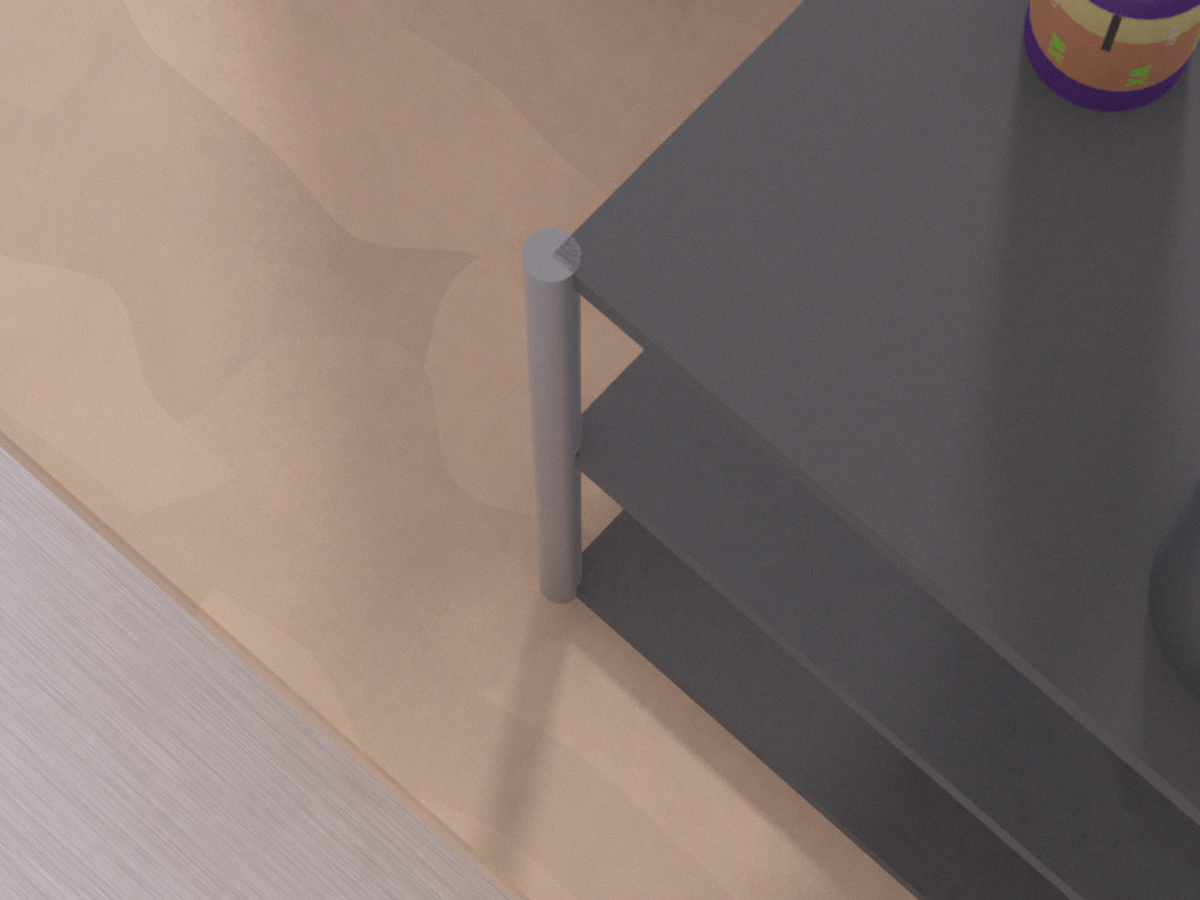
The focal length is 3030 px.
The camera's distance to pixel (648,634) is greater than its distance to pixel (847,492) by 0.34 meters.
The camera's distance to pixel (733,692) is greater than its distance to pixel (718,283) by 0.31 meters.
The camera's distance to pixel (358,674) is greater than its distance to pixel (1199,163) by 0.32 meters.
